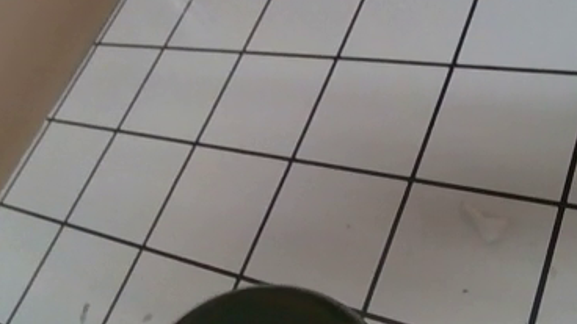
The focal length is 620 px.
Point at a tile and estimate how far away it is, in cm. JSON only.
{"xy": [458, 282], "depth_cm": 38.2}
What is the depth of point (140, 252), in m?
0.50
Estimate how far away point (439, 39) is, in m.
0.48
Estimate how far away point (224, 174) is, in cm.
50.5
